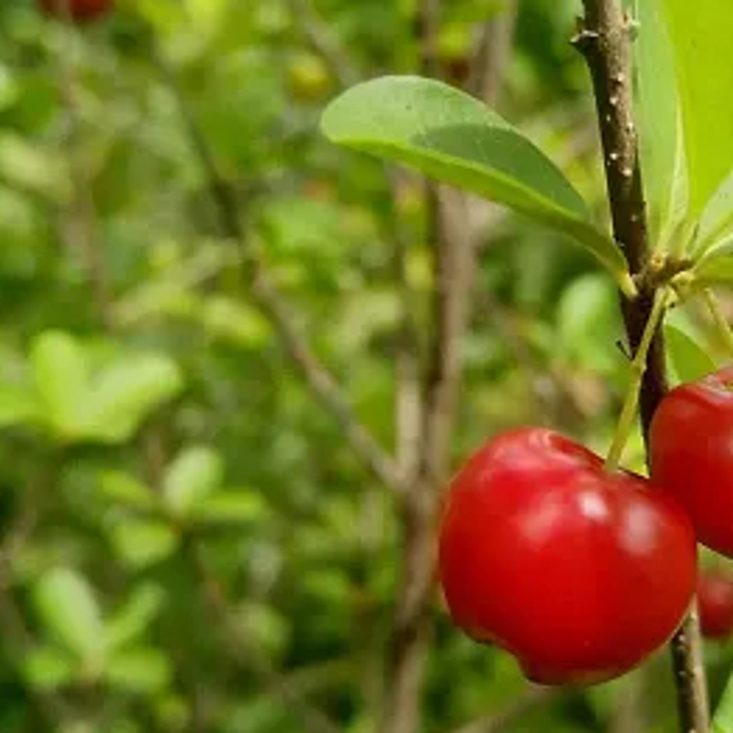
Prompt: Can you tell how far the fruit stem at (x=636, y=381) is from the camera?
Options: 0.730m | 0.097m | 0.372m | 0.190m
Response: 0.190m

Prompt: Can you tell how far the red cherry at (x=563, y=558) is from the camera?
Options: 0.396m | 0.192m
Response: 0.192m

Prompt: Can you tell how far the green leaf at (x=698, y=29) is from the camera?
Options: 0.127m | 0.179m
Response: 0.179m

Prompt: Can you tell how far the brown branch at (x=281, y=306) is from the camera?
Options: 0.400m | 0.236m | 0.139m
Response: 0.400m

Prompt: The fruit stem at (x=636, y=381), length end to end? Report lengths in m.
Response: 0.016m

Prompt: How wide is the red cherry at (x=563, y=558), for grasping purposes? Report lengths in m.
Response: 0.023m

